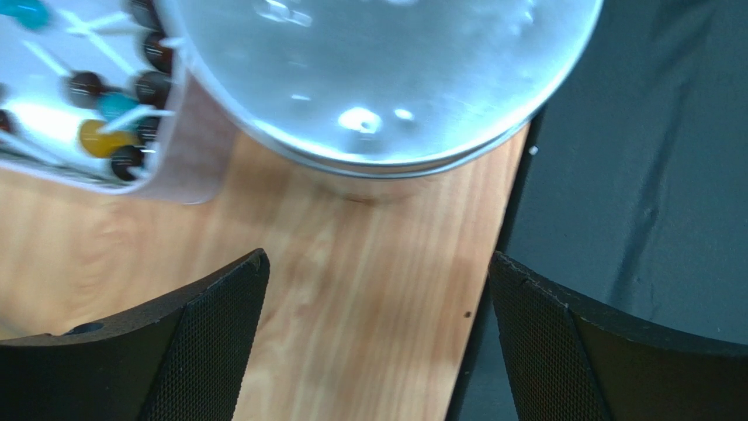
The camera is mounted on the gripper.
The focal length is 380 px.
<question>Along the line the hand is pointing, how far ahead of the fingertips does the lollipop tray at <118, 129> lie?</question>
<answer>4.0 centimeters.</answer>
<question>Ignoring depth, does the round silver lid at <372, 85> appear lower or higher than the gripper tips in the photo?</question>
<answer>In the photo, the round silver lid at <372, 85> appears higher than the gripper tips.</answer>
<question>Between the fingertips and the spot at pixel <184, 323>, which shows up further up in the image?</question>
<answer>In the image, the fingertips appear further up.</answer>
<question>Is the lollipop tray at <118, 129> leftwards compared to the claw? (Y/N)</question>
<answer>Y</answer>
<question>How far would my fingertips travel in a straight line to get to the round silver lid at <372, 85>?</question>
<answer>It's 9.3 centimeters.</answer>
